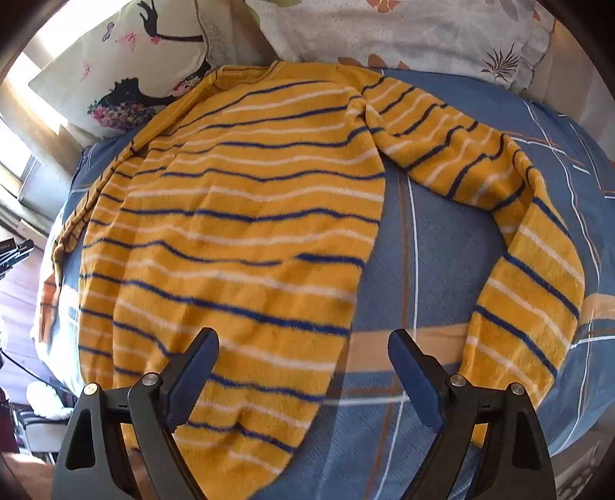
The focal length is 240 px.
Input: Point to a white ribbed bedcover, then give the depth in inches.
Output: There isn't a white ribbed bedcover in this view.
Input: The point at (x=240, y=298) is how far from the camera? Reply in plain English.
Output: 5.7 in or so.
Input: What's the camera depth reading for the sweater at (x=238, y=215)? Reply in plain English.
Output: Maybe 6.8 in.
